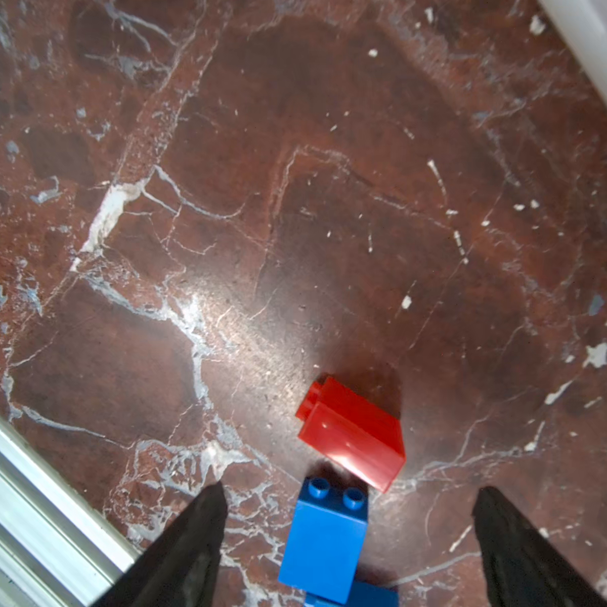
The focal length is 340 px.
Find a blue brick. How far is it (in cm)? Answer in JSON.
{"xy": [329, 525], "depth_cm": 14.5}
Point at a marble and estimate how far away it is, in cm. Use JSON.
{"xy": [198, 205], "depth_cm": 15.3}
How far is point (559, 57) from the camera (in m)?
0.135
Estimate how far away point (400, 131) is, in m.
0.143
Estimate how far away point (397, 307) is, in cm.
15.0
